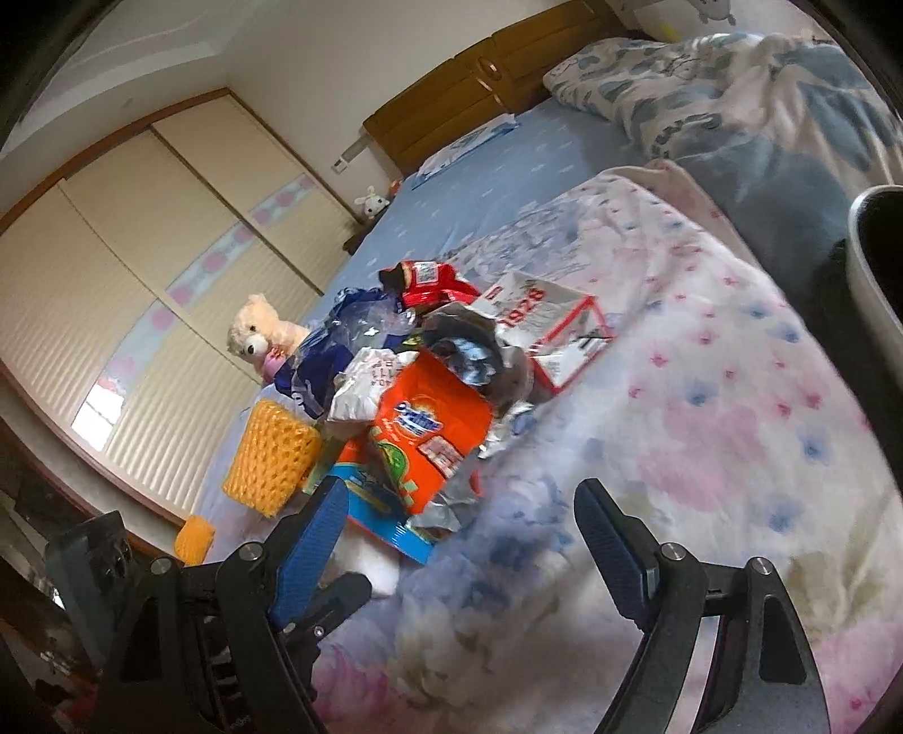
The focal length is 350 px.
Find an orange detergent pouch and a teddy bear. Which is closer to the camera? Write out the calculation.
Orange detergent pouch: at (434, 419), depth: about 14.7 cm
Teddy bear: at (258, 337), depth: about 57.5 cm
Comparison: 14.7 < 57.5
Closer: orange detergent pouch
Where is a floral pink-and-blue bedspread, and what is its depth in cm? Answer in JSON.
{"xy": [716, 422], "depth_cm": 11.1}
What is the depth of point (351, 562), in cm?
15.4
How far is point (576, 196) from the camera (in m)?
0.307
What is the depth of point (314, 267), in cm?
200.9
